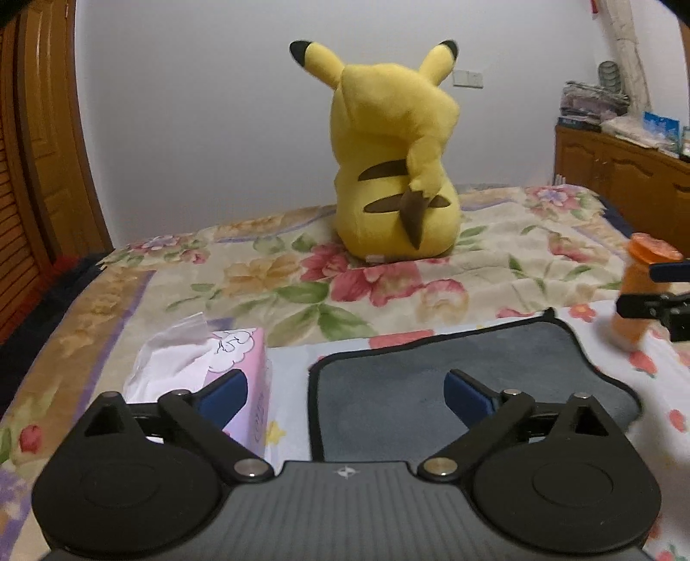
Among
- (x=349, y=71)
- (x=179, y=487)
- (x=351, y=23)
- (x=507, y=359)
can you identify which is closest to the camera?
(x=179, y=487)

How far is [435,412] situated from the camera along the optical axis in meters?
0.26

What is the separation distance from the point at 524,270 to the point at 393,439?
1.375ft

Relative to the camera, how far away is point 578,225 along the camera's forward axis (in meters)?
0.68

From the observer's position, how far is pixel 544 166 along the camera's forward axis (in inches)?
59.79

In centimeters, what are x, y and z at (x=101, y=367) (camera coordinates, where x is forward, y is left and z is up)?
(34.1, 34.3, -9.6)

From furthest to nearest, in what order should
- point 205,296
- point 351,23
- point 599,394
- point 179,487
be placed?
point 351,23
point 205,296
point 599,394
point 179,487

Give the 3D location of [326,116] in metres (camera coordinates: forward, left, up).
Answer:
(1.295, 0.103, 0.833)

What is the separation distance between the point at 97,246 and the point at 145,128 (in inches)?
25.67

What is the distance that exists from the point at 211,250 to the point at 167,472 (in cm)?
69.2

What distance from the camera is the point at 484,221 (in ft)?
2.27

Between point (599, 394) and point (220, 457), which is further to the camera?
point (599, 394)

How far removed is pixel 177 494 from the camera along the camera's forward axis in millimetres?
45

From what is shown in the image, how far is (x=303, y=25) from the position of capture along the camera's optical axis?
1.04 metres

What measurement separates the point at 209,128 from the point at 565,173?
1904 mm

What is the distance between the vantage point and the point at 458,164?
4.915ft

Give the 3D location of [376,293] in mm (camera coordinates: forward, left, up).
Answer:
(486, -42, 9)

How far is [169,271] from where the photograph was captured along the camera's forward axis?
0.58 metres

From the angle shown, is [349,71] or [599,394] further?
[349,71]

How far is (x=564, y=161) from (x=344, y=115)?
163.4 centimetres

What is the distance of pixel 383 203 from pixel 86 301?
577 mm

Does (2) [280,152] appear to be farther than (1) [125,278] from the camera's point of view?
Yes

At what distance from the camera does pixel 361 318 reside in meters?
0.44
